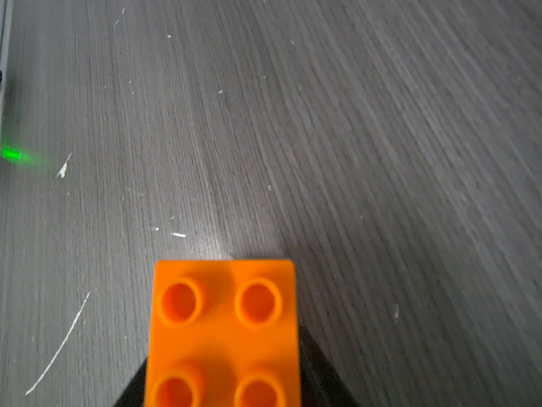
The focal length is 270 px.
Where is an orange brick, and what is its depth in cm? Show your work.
Location: (223, 372)
Endpoints: (149, 342), (297, 342)
Size in pixels = 297 - 149 = 148 px
Physical size ≈ 3.3 cm
Depth = focal length · physical size / size in pixels = 270 · 3.3 / 148 = 6.0 cm
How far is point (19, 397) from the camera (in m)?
0.179
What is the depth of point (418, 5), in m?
0.118
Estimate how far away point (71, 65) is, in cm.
24.5
